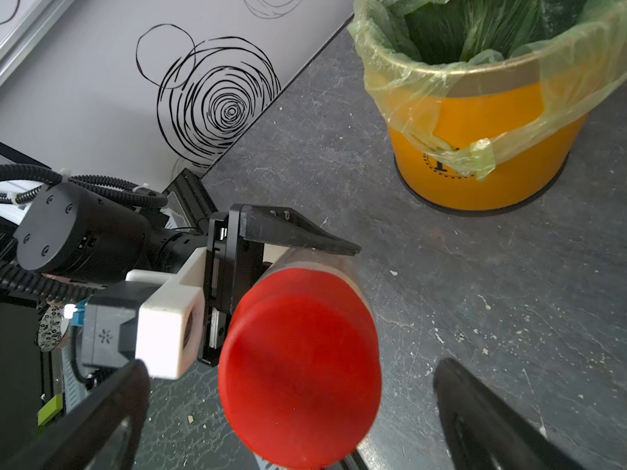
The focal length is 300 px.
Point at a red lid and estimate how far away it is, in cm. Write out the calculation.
Location: (300, 368)
Endpoints: (219, 368), (380, 368)
Span in pixels = 380 − 219 = 161 px
True span ≈ 6.1 cm
Distance = focal length × true span / span in pixels = 300 × 6.1 / 161 = 11.4 cm
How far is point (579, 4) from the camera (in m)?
0.30
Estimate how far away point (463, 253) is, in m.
0.42
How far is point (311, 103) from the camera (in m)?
0.66
